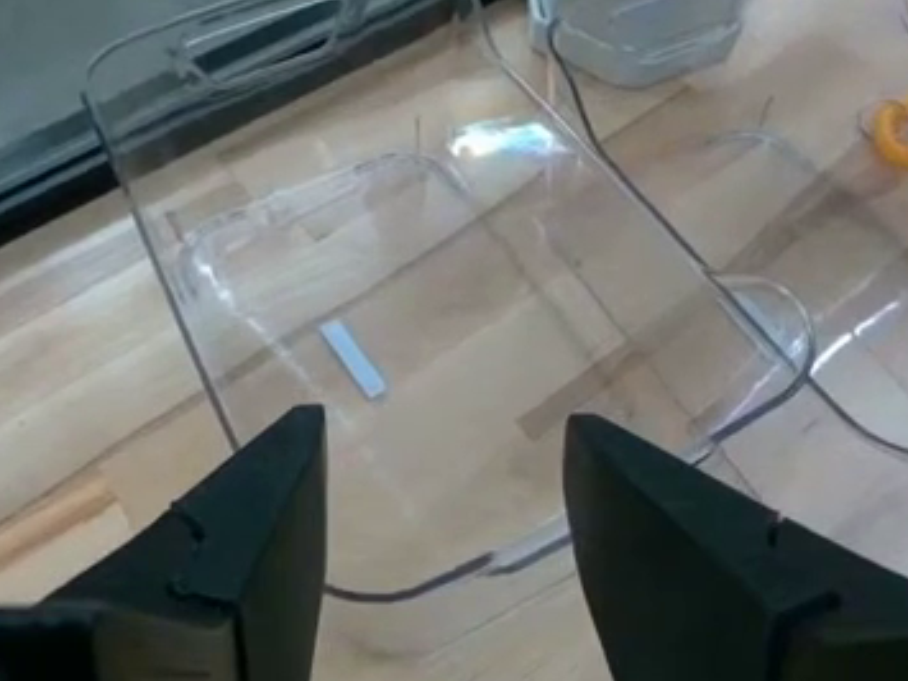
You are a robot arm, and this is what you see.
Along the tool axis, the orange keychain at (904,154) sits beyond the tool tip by 12.8 inches.
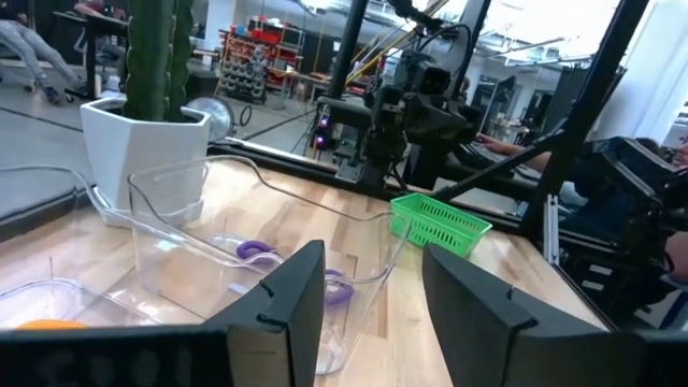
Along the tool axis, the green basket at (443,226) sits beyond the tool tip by 14.2 inches.
